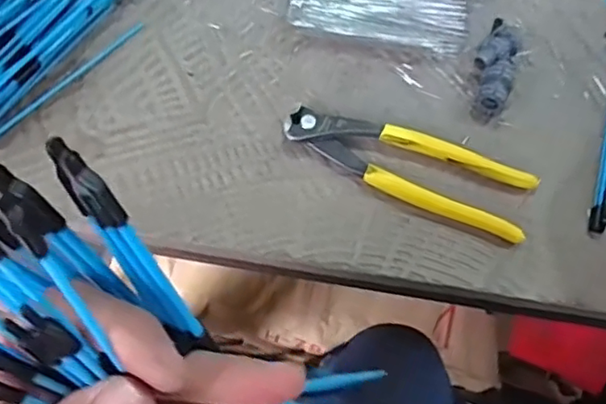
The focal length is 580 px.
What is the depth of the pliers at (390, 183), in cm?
37.9
